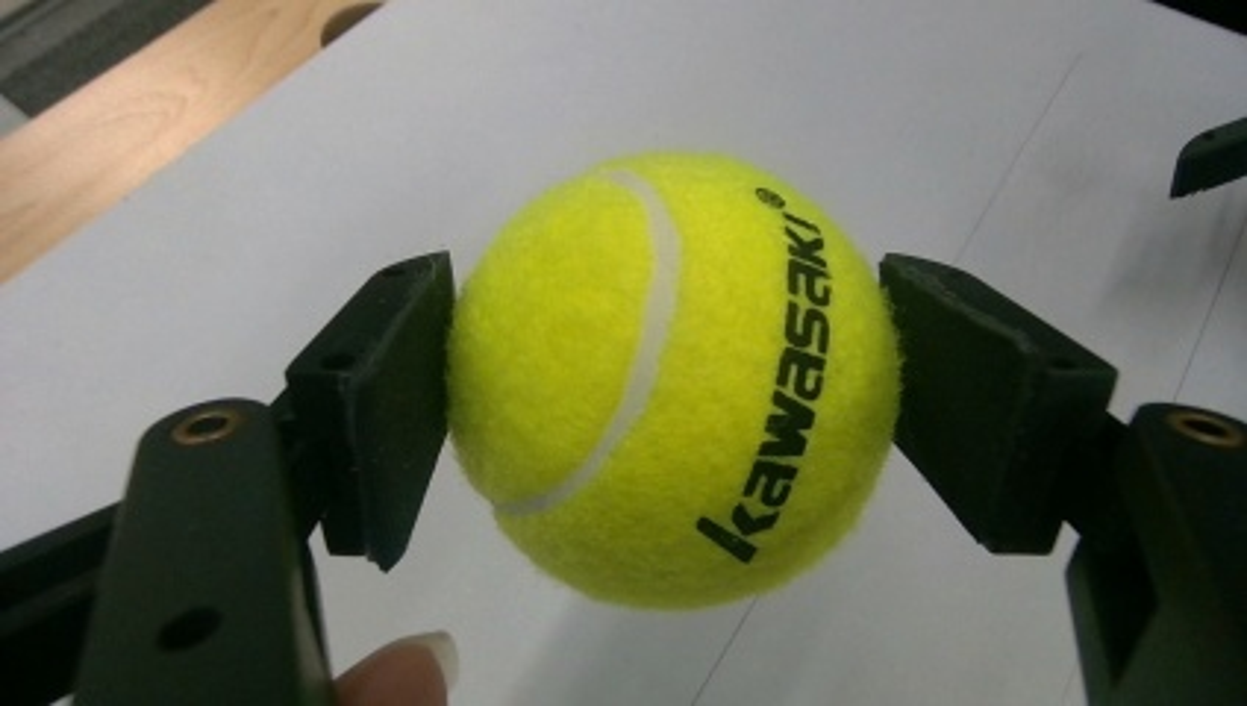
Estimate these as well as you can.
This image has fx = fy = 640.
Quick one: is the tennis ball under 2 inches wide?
no
